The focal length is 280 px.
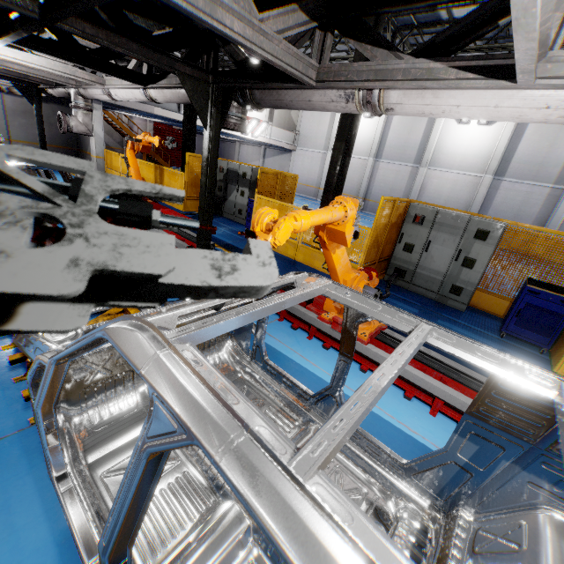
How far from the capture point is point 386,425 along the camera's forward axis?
3260mm

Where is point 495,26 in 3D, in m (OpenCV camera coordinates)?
(1.66, -1.98, 2.19)

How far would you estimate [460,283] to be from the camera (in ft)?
22.4

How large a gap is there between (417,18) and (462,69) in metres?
14.3

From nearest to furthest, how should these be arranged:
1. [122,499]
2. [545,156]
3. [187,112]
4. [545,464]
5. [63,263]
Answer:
[63,263] < [122,499] < [545,464] < [187,112] < [545,156]

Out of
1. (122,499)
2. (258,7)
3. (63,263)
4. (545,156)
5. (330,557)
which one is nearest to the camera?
(63,263)

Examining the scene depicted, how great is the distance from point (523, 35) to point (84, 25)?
160 inches

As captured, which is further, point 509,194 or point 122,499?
point 509,194

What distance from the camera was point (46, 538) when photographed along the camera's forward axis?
1.87 metres

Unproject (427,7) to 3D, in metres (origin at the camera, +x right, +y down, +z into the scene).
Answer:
(1.28, -2.40, 2.47)

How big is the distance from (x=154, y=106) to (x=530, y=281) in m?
19.3

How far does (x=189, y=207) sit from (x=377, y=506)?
11731 millimetres

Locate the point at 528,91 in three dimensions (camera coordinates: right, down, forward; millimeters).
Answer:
(1946, -1508, 2229)

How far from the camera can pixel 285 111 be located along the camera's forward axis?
26797mm

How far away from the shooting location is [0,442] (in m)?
2.36

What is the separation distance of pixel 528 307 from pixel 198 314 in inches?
256

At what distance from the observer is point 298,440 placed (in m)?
2.42

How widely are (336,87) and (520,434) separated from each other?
3.46 metres

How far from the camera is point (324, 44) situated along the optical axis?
3033 millimetres

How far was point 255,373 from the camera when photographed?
301 centimetres

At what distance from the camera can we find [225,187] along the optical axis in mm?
11648

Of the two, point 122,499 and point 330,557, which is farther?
point 122,499
